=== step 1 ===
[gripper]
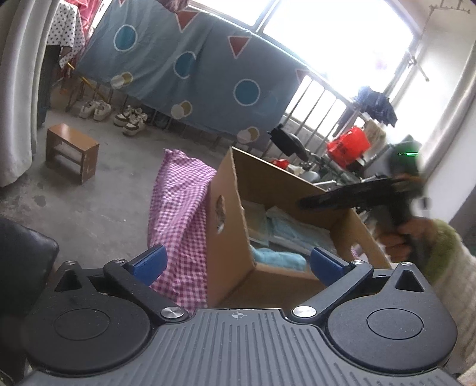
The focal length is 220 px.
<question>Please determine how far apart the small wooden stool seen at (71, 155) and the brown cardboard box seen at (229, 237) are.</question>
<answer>approx. 97.6 centimetres</answer>
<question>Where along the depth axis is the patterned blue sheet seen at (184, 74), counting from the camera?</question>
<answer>approx. 138.9 centimetres</answer>
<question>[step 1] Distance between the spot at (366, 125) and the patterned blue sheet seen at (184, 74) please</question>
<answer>approx. 164.4 centimetres</answer>
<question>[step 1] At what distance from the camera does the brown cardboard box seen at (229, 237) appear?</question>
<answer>approx. 26.5 centimetres</answer>
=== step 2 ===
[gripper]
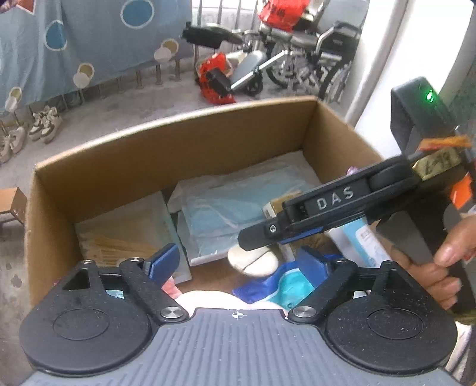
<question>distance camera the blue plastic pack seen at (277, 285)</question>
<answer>approx. 19.3 centimetres</answer>
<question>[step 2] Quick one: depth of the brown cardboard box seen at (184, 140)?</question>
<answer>approx. 22.8 centimetres</answer>
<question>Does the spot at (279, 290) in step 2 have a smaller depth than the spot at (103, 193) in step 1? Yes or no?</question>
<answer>yes</answer>
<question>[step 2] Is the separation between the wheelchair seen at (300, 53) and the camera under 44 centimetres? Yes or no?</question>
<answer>no</answer>
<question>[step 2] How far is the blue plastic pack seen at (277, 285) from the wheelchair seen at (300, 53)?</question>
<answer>approx. 100.9 centimetres</answer>
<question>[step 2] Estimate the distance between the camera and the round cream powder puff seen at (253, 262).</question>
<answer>approx. 20.9 centimetres</answer>
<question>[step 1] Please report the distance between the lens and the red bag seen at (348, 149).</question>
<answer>approx. 137.8 centimetres</answer>
